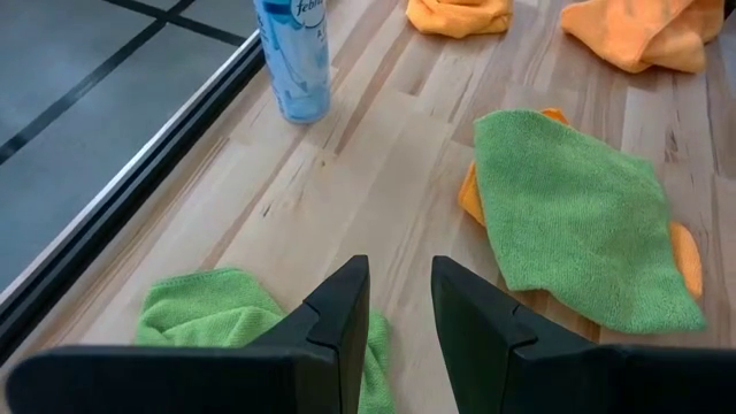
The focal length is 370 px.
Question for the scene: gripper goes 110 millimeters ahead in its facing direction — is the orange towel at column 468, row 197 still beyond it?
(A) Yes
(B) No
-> (A)
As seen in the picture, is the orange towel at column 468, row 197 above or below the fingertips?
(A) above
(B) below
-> (A)
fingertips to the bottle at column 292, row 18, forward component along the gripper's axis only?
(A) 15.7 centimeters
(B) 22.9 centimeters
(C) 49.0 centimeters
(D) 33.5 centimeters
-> (B)
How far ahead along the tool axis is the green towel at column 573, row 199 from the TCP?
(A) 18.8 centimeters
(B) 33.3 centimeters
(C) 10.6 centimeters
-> (A)
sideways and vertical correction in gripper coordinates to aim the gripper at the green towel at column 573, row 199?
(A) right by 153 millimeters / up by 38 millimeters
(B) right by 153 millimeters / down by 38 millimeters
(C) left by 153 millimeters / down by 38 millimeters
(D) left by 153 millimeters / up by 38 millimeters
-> (B)
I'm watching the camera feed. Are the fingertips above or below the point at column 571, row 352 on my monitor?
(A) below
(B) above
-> (B)
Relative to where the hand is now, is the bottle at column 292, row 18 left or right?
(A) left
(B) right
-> (A)
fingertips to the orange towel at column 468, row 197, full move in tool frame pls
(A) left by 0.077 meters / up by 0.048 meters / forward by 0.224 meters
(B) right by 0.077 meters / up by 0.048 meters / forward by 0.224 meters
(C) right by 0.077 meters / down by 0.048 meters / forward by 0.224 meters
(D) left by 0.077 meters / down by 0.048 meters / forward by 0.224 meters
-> (C)
